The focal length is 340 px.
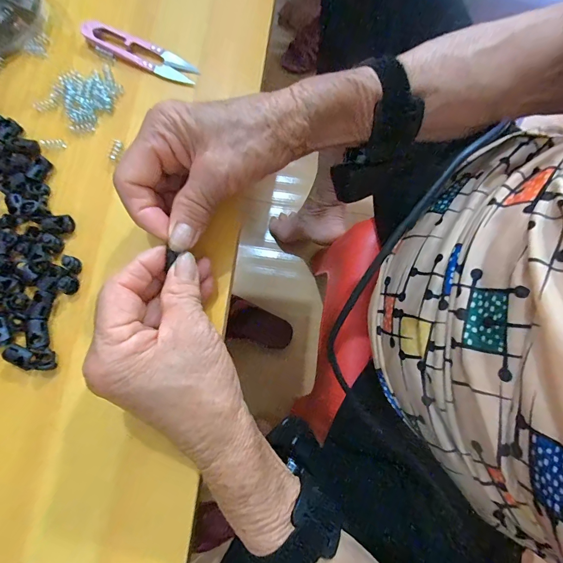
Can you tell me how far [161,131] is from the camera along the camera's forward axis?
0.197 meters

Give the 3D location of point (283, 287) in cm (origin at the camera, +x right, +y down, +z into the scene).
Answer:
(0.5, 1.3, 75.7)

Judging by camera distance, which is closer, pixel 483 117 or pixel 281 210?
pixel 483 117

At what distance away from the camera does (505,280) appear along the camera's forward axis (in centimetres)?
20.6

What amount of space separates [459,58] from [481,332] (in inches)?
7.22

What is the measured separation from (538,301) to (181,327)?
0.194m

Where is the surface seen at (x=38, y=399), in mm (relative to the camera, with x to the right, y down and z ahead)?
(-164, 79, 233)

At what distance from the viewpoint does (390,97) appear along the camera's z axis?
0.779 feet

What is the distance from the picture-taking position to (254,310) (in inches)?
28.42

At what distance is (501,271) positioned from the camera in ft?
0.691

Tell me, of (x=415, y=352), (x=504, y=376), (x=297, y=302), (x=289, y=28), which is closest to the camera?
(x=504, y=376)

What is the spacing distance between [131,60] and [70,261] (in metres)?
0.178

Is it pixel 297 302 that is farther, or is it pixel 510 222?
pixel 297 302

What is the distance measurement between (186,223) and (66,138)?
147mm

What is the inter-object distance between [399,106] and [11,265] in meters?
0.296

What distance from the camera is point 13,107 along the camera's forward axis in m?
0.274

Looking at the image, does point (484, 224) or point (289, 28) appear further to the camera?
point (289, 28)

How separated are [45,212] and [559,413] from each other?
0.338m

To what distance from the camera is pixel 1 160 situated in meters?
0.263

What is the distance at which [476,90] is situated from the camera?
235 millimetres

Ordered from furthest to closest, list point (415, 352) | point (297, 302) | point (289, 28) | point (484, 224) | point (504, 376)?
1. point (289, 28)
2. point (297, 302)
3. point (415, 352)
4. point (484, 224)
5. point (504, 376)

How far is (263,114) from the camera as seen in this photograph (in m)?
0.204

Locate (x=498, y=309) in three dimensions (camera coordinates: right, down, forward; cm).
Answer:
(13.0, 1.7, 20.6)
